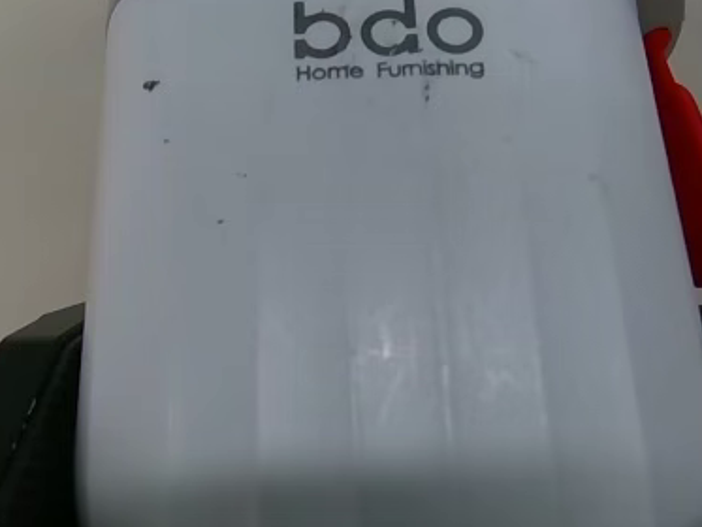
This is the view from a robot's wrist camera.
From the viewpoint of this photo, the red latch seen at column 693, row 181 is 3.5 in away.
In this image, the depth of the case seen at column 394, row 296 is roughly 2.6 in.
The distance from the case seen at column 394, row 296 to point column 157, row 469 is 1.0 in.
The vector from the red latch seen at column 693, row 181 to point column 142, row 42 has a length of 2.6 in.
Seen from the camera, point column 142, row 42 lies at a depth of 3.1 in.
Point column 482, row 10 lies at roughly 3.2 in from the camera.
